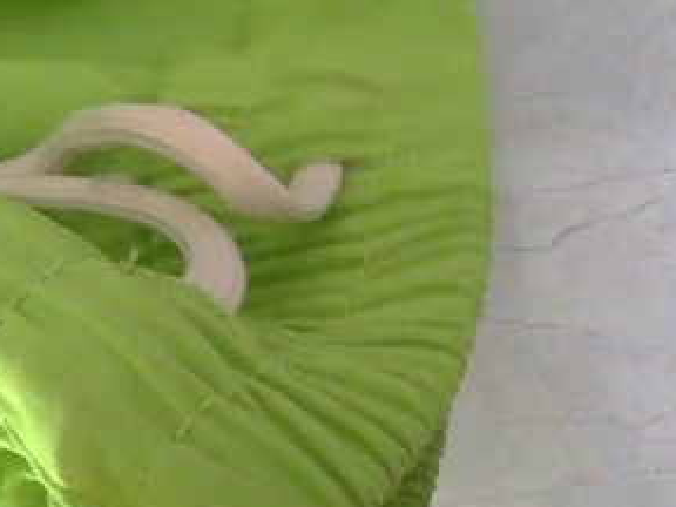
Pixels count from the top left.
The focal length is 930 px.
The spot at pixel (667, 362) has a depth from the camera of 9.7 inches.
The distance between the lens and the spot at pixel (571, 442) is 9.7 inches.
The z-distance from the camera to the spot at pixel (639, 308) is 9.8 inches.
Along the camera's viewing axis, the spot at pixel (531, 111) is 10.3 inches out.
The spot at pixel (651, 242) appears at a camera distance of 9.9 inches.
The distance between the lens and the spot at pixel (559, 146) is 10.2 inches.
